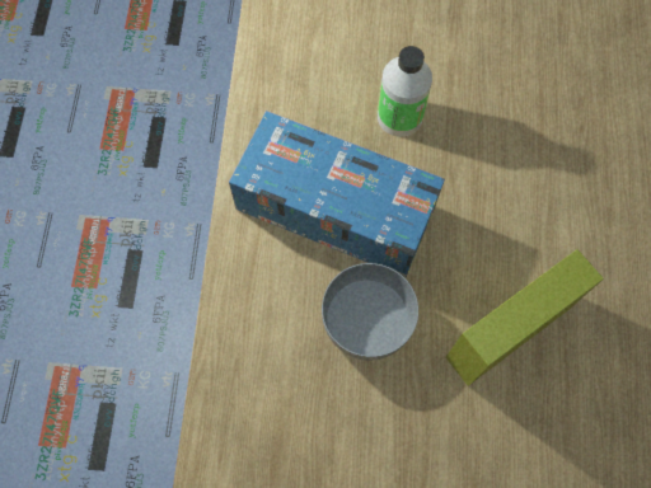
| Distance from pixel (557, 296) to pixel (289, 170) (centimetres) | 33.3 centimeters |
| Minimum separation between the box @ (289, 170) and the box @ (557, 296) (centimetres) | 10.5 centimeters |
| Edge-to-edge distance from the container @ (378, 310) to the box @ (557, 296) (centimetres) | 4.6 centimeters |
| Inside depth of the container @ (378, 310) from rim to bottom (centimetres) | 4.4 centimeters |
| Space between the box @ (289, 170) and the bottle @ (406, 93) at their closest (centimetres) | 7.3 centimeters |
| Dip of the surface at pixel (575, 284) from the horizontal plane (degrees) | 0 deg |
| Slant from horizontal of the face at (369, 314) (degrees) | 0 deg |
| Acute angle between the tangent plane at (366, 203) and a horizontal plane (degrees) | 0 deg |
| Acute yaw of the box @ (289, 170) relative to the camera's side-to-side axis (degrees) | 23 deg |
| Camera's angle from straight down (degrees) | 21 deg |
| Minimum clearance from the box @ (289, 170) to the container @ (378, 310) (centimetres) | 1.2 centimeters |
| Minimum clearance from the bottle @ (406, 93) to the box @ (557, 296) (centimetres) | 25.8 centimeters |
